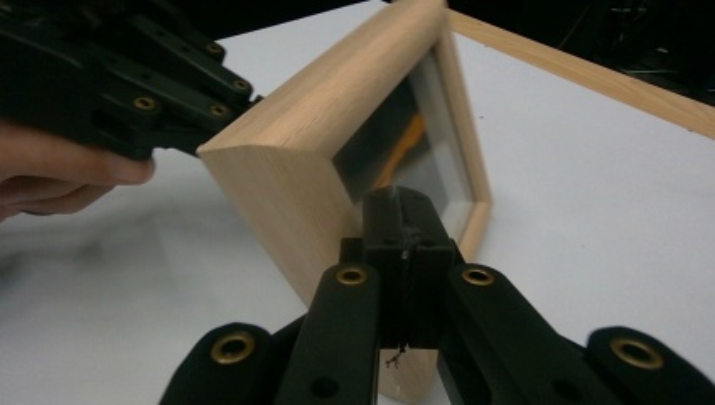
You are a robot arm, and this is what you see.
please estimate depth for the surface at <78, 95>
Report lengths in centimetres. Roughly is fine.
11 cm
Depth reading at the surface at <557, 247>, in centimetres? Roughly is fine.
20 cm
Less than 8 cm between the lens and the surface at <258, 299>? (yes/no)
no
